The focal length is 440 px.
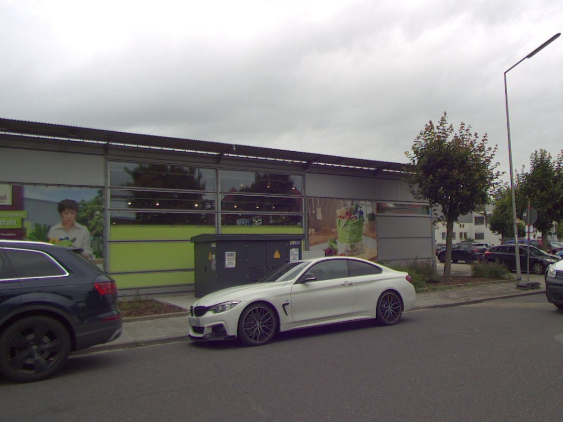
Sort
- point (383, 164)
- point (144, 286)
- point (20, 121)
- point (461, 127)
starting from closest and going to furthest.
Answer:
point (20, 121) → point (144, 286) → point (461, 127) → point (383, 164)

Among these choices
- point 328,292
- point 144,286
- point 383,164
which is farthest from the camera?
point 383,164

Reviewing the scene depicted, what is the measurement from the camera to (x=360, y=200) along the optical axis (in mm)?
19857

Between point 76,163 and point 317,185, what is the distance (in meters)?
9.03

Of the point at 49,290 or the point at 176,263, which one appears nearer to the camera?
the point at 49,290

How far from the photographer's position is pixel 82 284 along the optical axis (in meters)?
6.14

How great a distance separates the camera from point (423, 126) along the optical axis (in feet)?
59.8

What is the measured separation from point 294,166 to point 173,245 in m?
5.69

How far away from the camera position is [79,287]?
599cm

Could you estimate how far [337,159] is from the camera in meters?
18.0

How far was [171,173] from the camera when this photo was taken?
2011 centimetres

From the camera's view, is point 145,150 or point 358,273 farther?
point 145,150

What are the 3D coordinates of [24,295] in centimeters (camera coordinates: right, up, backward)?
(-306, -98, -568)

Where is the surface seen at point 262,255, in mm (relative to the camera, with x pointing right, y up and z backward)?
(-544, -1311, -13549)

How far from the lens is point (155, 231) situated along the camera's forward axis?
1577 cm

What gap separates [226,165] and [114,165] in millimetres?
3796

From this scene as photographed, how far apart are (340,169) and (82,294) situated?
14.8 m

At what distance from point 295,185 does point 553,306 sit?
1416 cm

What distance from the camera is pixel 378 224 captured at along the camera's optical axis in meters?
20.4

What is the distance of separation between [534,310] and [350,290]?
390 centimetres

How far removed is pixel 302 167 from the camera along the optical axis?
1855cm

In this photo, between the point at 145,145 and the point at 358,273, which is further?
the point at 145,145

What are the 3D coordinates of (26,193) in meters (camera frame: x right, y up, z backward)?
(-7.50, 0.49, -14.07)
